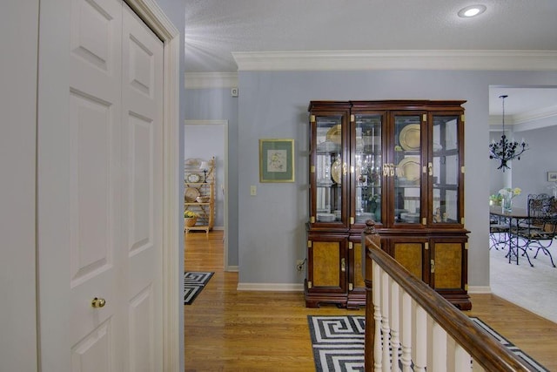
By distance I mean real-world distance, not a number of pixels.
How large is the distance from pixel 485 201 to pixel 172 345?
135 inches

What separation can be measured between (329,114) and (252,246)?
66.8 inches

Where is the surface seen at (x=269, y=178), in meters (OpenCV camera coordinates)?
(-0.11, -0.09, 3.25)

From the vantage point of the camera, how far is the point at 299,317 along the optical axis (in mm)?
2627

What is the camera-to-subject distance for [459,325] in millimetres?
746

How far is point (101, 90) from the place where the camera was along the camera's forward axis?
3.32ft

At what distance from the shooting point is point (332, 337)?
230 centimetres

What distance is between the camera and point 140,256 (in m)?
1.29

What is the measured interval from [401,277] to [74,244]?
3.76ft

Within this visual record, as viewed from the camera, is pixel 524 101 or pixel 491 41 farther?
pixel 524 101

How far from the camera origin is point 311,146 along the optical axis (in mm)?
2936

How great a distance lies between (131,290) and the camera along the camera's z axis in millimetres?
1223

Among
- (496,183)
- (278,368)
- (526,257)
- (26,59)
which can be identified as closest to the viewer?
(26,59)

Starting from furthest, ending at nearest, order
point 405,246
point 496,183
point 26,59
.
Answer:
1. point 496,183
2. point 405,246
3. point 26,59

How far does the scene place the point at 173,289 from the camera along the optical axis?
5.02 ft

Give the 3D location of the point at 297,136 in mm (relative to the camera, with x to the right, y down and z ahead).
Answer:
(216, -574, 3234)

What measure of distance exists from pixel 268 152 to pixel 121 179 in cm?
220

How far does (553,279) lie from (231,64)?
16.1 feet

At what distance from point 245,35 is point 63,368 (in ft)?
9.22

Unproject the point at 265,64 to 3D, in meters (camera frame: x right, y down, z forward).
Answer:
(-0.15, -1.39, 3.20)

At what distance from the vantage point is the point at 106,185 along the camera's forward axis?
1.06m

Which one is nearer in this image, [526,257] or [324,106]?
[324,106]
